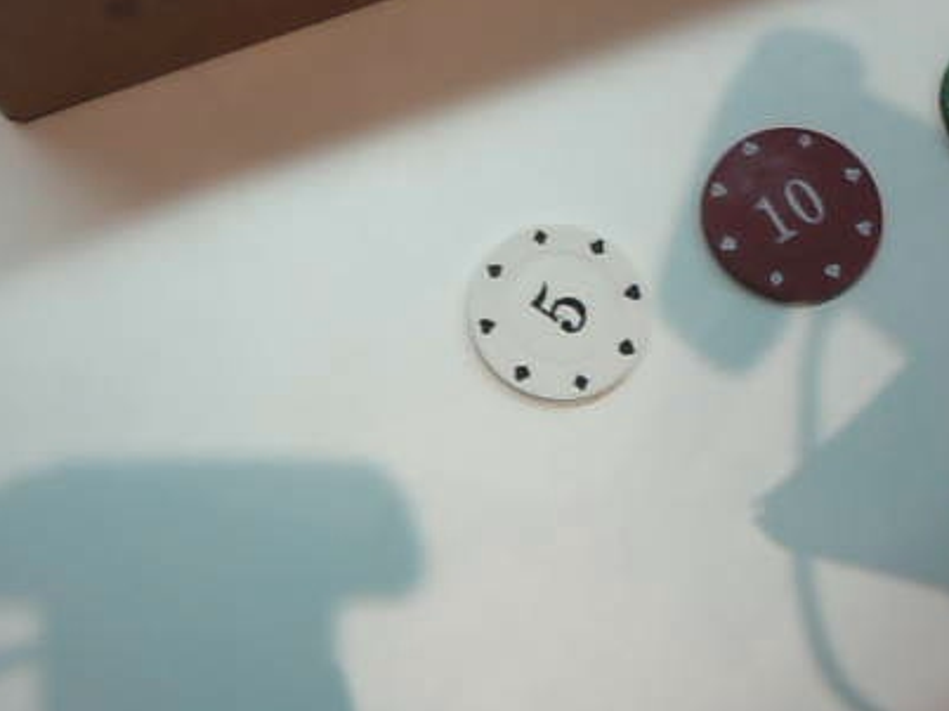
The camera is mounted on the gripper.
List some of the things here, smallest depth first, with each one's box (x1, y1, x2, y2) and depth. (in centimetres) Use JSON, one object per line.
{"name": "white poker chip", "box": [467, 227, 652, 402], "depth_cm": 22.8}
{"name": "dark red poker chip", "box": [701, 128, 883, 305], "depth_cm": 23.5}

